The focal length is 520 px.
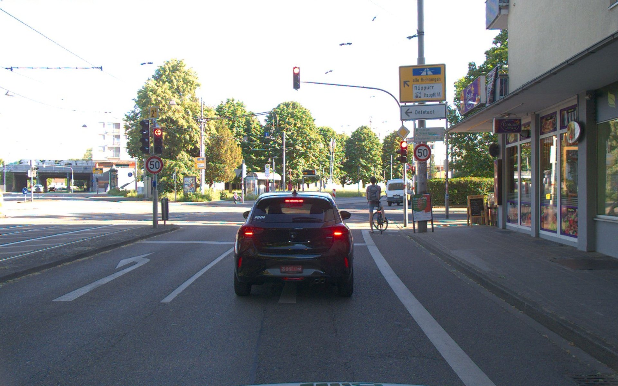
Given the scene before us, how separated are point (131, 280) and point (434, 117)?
1197cm

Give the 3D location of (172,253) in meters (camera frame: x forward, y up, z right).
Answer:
(11.84, -1.39, -3.23)

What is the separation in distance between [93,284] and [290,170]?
68.3 meters

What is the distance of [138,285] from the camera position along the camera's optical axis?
316 inches

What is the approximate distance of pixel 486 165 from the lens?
3895 cm

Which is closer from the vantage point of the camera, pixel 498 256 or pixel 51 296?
pixel 51 296

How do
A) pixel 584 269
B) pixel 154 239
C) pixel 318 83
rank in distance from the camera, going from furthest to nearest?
pixel 318 83 → pixel 154 239 → pixel 584 269

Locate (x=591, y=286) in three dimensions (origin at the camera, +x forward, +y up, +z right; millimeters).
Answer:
(7179, -1276, 3832)

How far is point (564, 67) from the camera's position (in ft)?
27.7

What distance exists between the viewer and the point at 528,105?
1262cm

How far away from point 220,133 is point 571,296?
59461 mm

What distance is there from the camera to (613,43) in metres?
7.10

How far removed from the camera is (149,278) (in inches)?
340

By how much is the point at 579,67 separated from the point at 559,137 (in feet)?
13.9

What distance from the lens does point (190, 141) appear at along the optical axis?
2335 inches

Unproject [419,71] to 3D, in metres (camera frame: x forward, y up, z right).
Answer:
(17.52, 3.79, 3.57)

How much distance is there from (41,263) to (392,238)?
31.8 ft

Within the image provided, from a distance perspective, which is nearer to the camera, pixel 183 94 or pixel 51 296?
pixel 51 296

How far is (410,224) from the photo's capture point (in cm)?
2191

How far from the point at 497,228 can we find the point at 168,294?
12.0 meters

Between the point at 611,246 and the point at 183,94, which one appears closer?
the point at 611,246

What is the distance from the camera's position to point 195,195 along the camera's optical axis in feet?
182

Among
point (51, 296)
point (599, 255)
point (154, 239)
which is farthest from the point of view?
point (154, 239)
